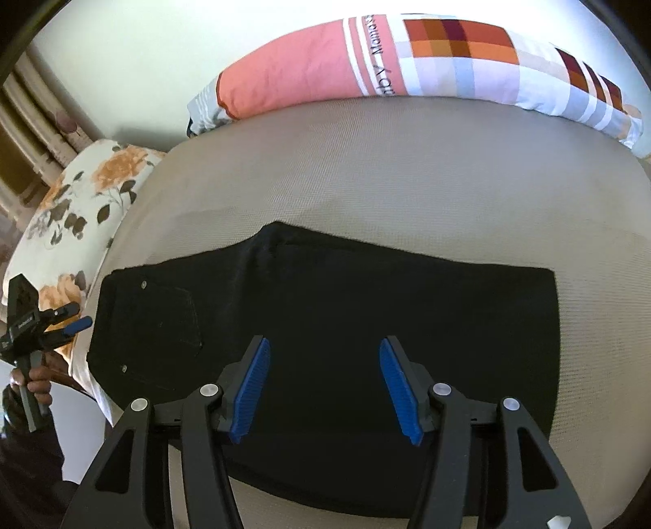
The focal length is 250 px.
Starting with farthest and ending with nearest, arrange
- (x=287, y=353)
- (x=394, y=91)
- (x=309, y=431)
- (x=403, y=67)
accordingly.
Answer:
(x=394, y=91) → (x=403, y=67) → (x=287, y=353) → (x=309, y=431)

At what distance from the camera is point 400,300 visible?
19.1cm

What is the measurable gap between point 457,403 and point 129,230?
1.936 ft

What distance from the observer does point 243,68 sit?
35.1 cm

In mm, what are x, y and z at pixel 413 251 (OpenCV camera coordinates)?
(78, -21, 209)

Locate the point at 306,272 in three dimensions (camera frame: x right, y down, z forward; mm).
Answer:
(-16, -3, 225)

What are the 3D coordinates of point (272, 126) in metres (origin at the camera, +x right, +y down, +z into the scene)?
(-0.093, -0.270, 0.388)

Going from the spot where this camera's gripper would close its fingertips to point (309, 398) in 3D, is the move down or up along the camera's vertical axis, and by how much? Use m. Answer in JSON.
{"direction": "down", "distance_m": 0.058}

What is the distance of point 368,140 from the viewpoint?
0.965ft

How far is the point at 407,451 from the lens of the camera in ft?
0.457

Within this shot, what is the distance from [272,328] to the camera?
212mm

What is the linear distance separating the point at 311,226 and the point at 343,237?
4.3 cm

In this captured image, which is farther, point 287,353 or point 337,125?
point 337,125

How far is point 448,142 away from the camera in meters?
0.256

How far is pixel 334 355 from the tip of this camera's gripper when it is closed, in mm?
64

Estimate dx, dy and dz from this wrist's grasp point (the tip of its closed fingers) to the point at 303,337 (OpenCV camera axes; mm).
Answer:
(-18, 14, 72)

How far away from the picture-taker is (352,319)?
19.6 cm

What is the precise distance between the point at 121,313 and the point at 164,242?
0.133m

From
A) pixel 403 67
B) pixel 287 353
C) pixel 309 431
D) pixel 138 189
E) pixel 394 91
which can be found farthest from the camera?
pixel 138 189

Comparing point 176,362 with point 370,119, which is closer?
point 176,362

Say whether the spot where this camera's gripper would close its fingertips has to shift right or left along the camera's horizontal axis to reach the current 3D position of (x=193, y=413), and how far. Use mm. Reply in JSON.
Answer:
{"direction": "left", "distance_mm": 42}

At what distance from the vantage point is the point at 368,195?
0.251m

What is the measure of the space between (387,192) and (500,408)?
0.747ft

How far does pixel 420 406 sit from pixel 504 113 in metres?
0.437

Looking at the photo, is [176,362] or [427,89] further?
[427,89]

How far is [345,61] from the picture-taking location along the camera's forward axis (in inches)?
11.27

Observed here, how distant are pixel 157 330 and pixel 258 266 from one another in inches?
6.03
